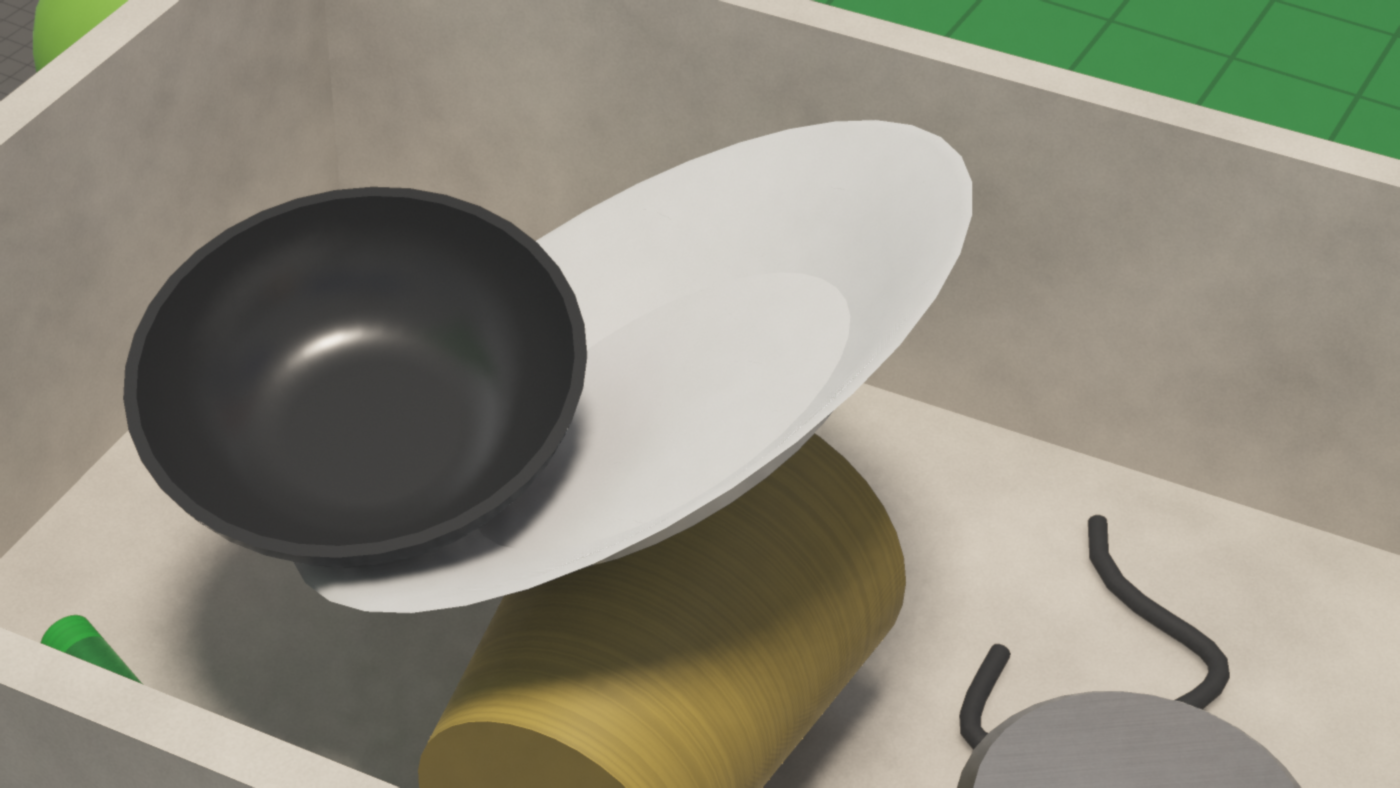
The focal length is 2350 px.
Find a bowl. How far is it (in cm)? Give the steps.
Position in the image: (356, 375)
Edge pixels: (124, 377), (584, 377)
Apparent size = 584 - 124 = 460 px
Real size ≈ 10.6 cm
Distance from the camera = focal length * real size / apparent size = 2350 * 10.6 / 460 = 54.2 cm
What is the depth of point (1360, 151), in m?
0.597
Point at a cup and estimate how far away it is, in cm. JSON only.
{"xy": [683, 646], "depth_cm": 51.3}
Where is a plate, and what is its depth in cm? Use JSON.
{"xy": [707, 345], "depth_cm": 56.4}
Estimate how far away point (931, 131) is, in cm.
63.7
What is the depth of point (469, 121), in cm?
70.7
